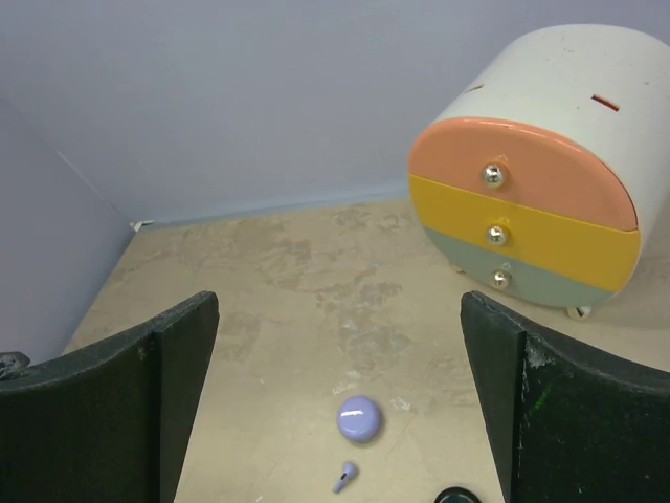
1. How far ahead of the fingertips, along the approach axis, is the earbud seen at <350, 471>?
1.3 centimetres.
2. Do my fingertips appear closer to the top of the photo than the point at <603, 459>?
Yes.
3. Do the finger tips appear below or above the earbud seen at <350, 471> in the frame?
Above.
